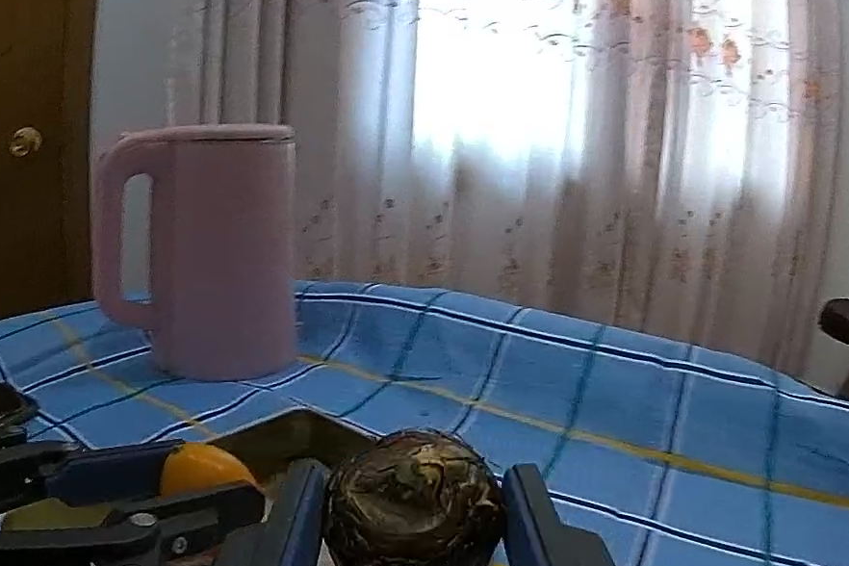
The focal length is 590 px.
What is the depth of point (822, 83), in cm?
173.5
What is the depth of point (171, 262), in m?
0.461
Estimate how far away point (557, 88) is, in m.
1.301
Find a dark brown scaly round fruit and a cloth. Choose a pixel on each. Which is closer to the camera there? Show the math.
Dark brown scaly round fruit: at (414, 508), depth ~ 10.8 cm
Cloth: at (757, 496), depth ~ 33.3 cm
Compare the depths: 10.8 < 33.3
Answer: dark brown scaly round fruit
